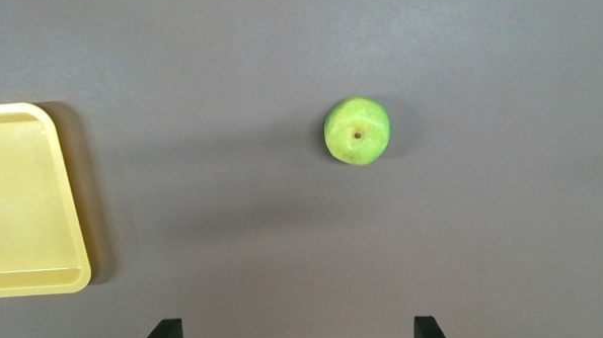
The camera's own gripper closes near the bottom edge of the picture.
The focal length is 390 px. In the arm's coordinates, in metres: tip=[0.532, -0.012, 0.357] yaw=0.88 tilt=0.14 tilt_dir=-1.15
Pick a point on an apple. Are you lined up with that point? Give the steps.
Apple: at (357, 124)
Going straight down, the gripper lands at: (330, 161)
Offset right in the picture: about 0.033 m
Offset up in the picture: about 0.054 m
Picture right, in the arm's axes = (cos(yaw), sin(yaw)) = (cos(0.88), sin(0.88)) = (0.637, 0.771)
Picture up, in the arm's axes = (-sin(yaw), cos(yaw)) = (-0.771, 0.637)
Move = offset right * picture right + offset up * picture up = 0.033 * (0.637, 0.771) + 0.054 * (-0.771, 0.637) = (-0.021, 0.060) m
Target = tip + move = (0.532, -0.012) + (-0.021, 0.060) = (0.511, 0.048) m
Distance to move = sqrt((-0.021)^2 + 0.060^2) = 0.064 m
Lined up (within 0.02 m)? 0.064 >= 0.02, so no
